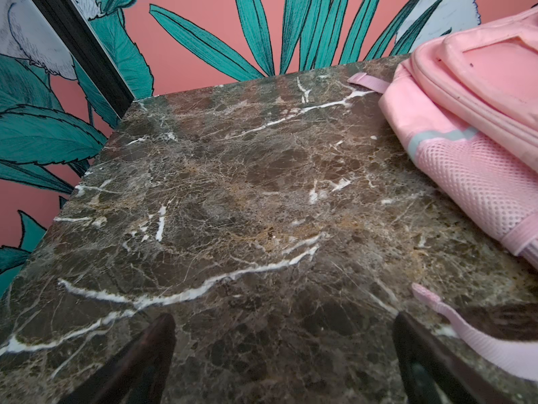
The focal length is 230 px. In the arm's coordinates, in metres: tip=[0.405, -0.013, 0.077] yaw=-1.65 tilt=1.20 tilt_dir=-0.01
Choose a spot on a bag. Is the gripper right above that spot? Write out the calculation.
Bag: at (507, 140)
Spot straight below the gripper: (295, 354)
Error right in the image ~ 0.165 m
Error up in the image ~ 0.111 m
Image right, in the arm's axes = (cos(yaw), sin(yaw)) = (cos(-1.65), sin(-1.65)) = (-0.079, -0.997)
Image up, in the arm's axes = (-sin(yaw), cos(yaw)) = (0.997, -0.079)
Move = error right * image right + error up * image up = 0.165 * (-0.079, -0.997) + 0.111 * (0.997, -0.079) = (0.098, -0.173) m
New position = tip + move = (0.405, -0.013) + (0.098, -0.173) = (0.503, -0.186) m
Length of the move = sqrt(0.098**2 + (-0.173)**2) = 0.199 m
Lined up (within 0.02 m)? 0.199 >= 0.02, so no
